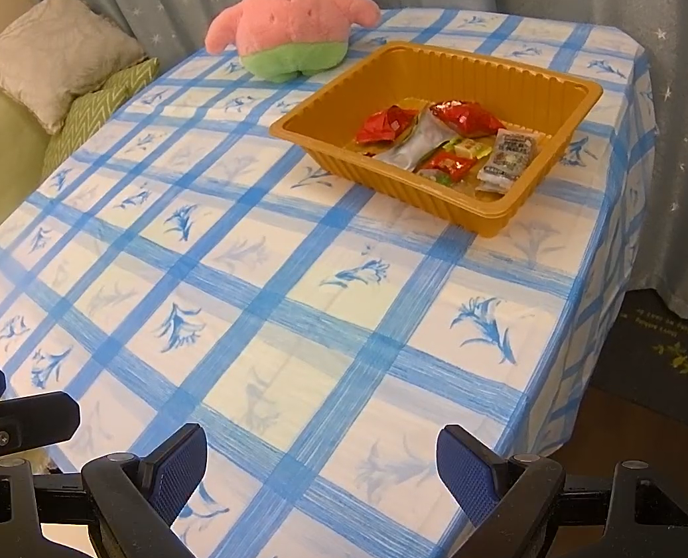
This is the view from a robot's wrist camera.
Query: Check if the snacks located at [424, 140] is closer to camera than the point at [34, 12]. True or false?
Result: true
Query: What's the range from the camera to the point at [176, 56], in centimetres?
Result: 139.6 centimetres
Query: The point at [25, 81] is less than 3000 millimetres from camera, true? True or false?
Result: true
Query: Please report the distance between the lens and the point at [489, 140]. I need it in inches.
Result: 19.2 inches
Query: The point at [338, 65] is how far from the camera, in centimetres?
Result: 70.9 centimetres
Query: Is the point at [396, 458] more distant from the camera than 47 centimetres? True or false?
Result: false
